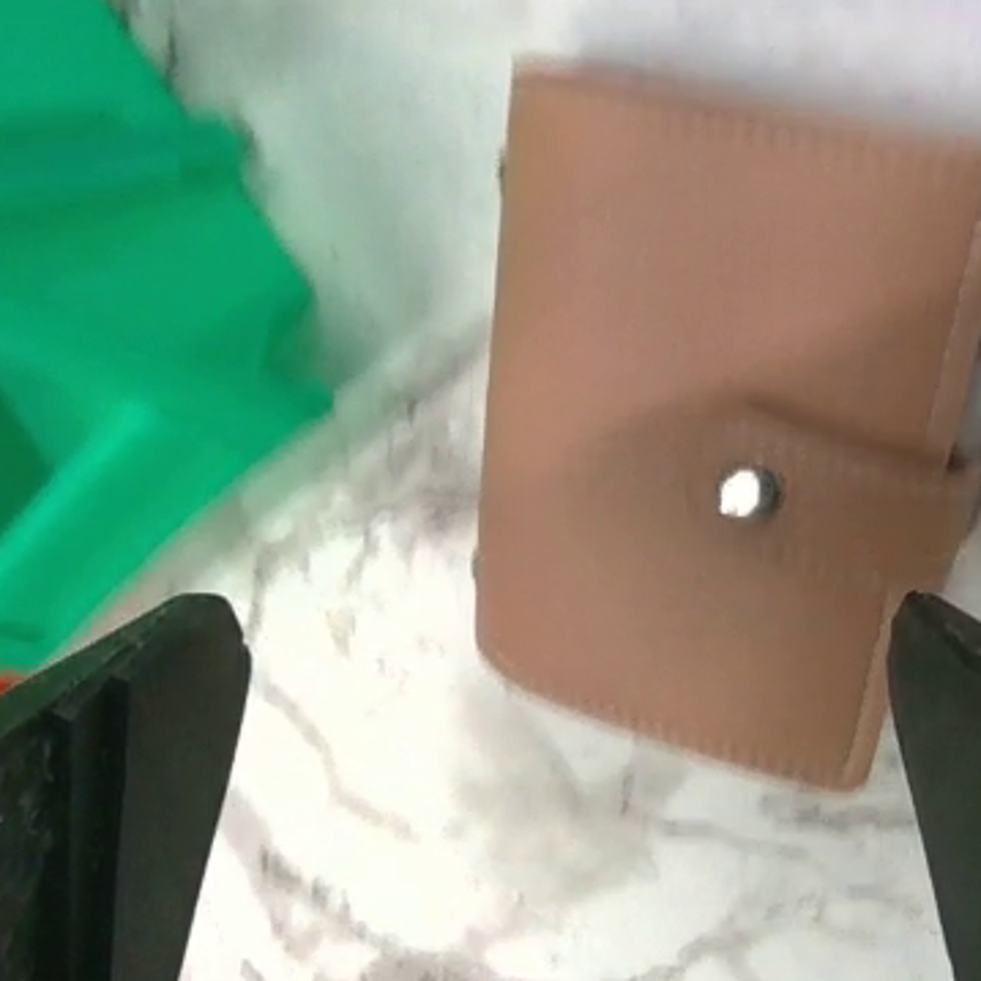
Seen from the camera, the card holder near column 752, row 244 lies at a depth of 6.5 inches.
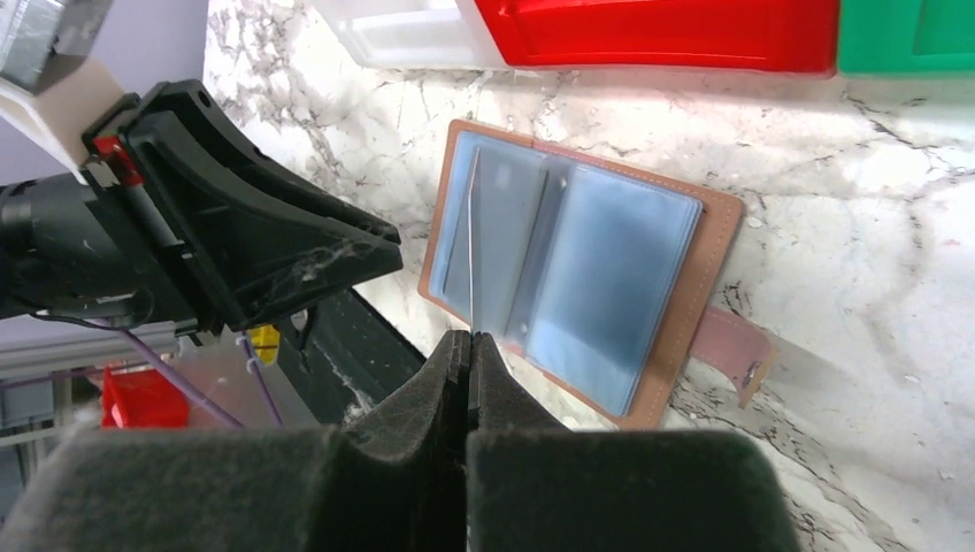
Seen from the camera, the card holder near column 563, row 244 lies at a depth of 8.8 inches.
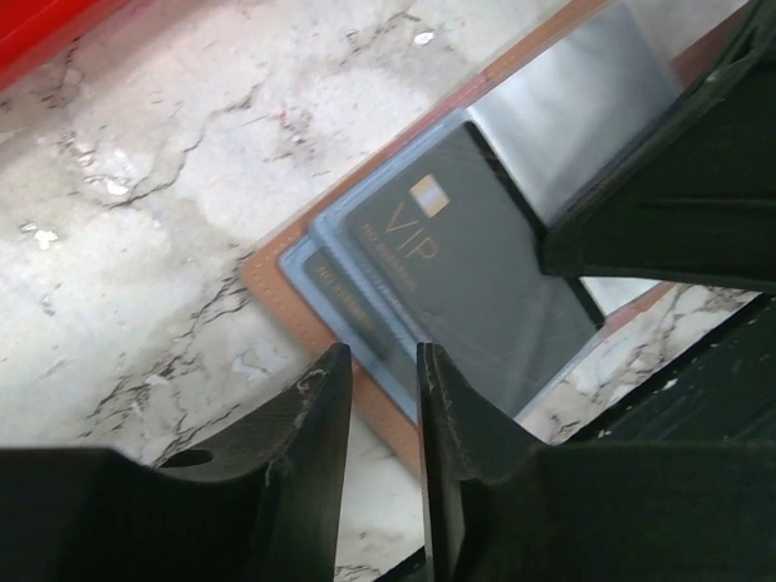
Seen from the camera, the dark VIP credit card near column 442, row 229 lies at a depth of 6.9 inches.
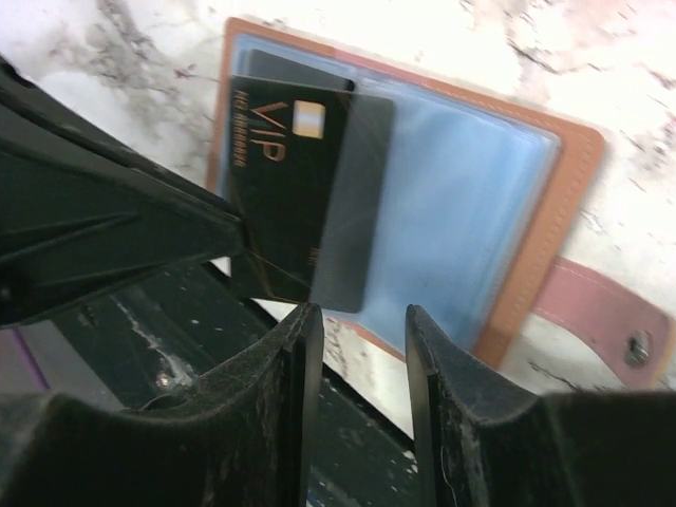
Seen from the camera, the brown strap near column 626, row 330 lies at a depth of 5.7 inches.
